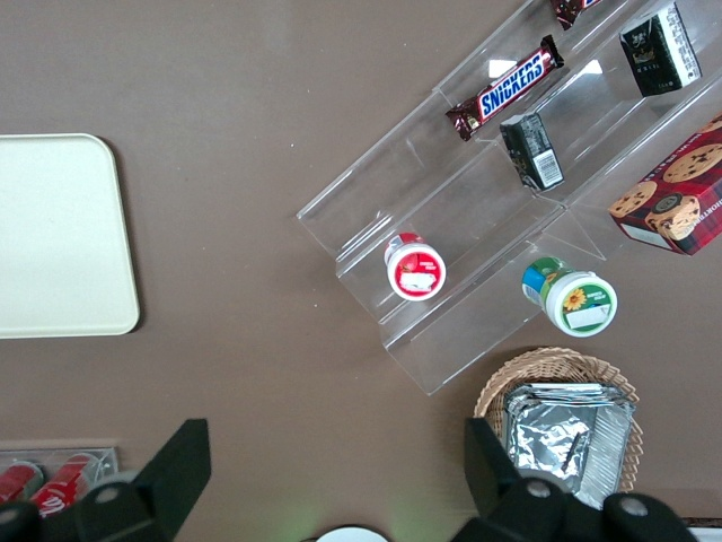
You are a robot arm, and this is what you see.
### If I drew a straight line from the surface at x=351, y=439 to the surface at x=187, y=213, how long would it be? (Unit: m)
0.392

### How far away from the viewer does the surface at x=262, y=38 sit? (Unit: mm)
516

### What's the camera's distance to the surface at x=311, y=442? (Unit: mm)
661

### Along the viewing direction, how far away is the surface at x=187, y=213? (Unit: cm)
56.9

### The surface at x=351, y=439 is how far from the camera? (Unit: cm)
66.1

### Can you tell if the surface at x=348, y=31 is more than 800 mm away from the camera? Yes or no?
no

